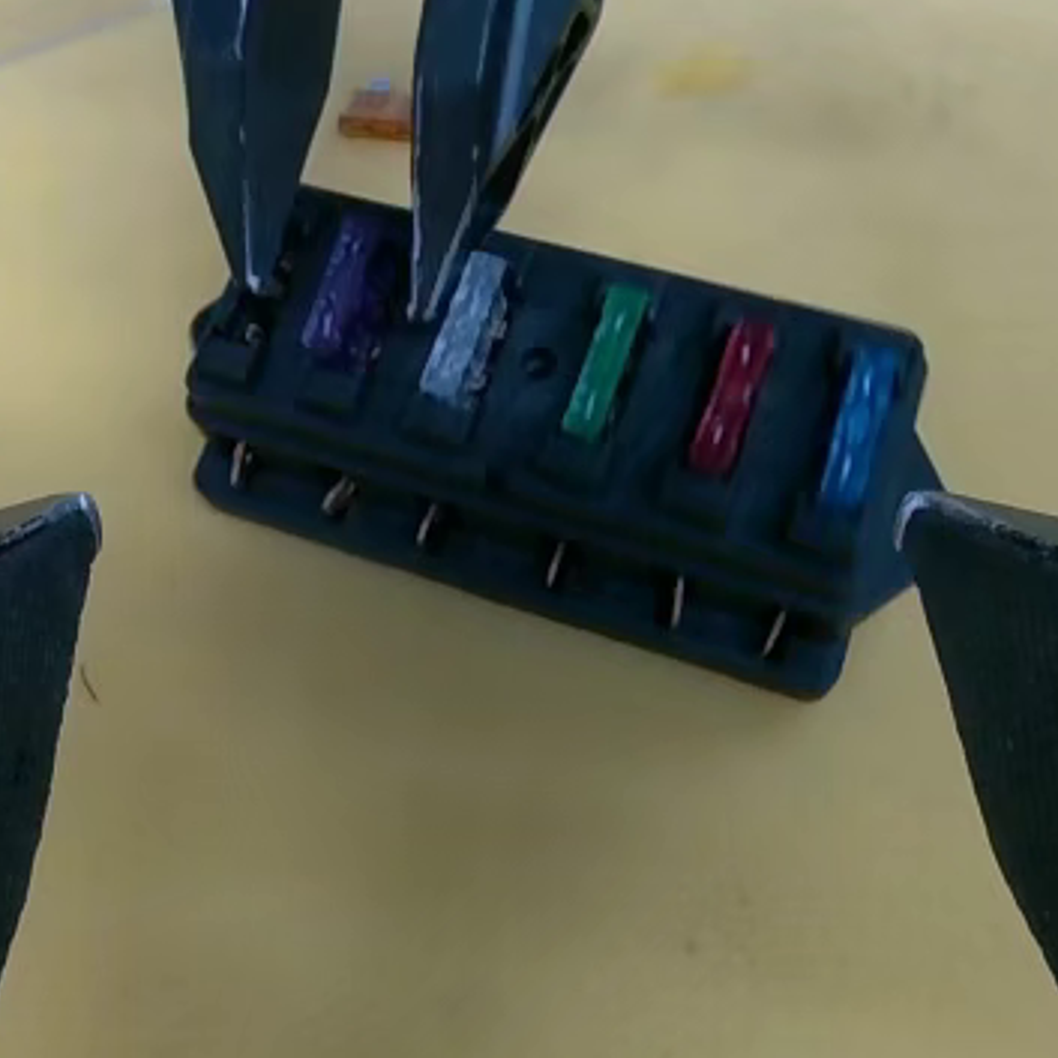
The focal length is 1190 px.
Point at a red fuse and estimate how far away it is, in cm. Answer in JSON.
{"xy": [753, 340], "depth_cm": 15.6}
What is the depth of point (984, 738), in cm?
8.9
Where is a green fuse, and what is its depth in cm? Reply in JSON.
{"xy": [624, 307], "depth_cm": 16.0}
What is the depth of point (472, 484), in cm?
15.6
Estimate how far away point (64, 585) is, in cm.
9.5
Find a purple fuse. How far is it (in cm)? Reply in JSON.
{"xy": [352, 307], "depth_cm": 16.4}
